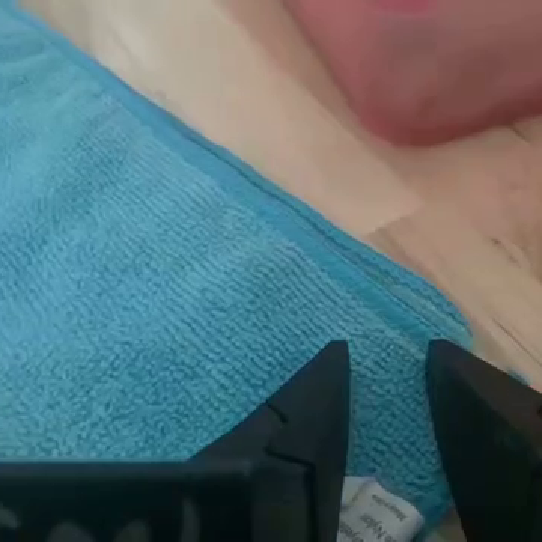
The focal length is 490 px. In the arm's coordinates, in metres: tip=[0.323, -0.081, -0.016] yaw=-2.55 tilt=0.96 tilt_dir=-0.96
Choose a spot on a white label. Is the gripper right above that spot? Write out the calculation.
White label: pixel (381, 518)
Where the gripper would land: (389, 365)
Offset right in the image ≈ -0.003 m
Offset up in the image ≈ -0.032 m
Image right, in the arm's axes = (cos(yaw), sin(yaw)) = (cos(-2.55), sin(-2.55)) = (-0.830, -0.558)
Image up, in the arm's axes = (-sin(yaw), cos(yaw)) = (0.558, -0.830)
Move = offset right × image right + offset up × image up = -0.003 × (-0.830, -0.558) + (-0.032) × (0.558, -0.830) = (-0.015, 0.028) m
New position = tip + move = (0.323, -0.081) + (-0.015, 0.028) = (0.308, -0.053) m
Length of the move = √((-0.015)² + 0.028²) = 0.032 m
Lined up (within 0.02 m)? 0.032 ≥ 0.02, so no
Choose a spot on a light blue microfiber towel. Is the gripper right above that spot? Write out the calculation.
Light blue microfiber towel: pixel (107, 286)
Where the gripper would land: (389, 365)
Offset right in the image ≈ -0.073 m
Offset up in the image ≈ 0.022 m
Image right, in the arm's axes = (cos(yaw), sin(yaw)) = (cos(-2.55), sin(-2.55)) = (-0.830, -0.558)
Image up, in the arm's axes = (-sin(yaw), cos(yaw)) = (0.558, -0.830)
Move = offset right × image right + offset up × image up = -0.073 × (-0.830, -0.558) + 0.022 × (0.558, -0.830) = (0.073, 0.022) m
New position = tip + move = (0.323, -0.081) + (0.073, 0.022) = (0.396, -0.059) m
Length of the move = √(0.073² + 0.022²) = 0.076 m
Lined up (within 0.02 m)? 0.076 ≥ 0.02, so no
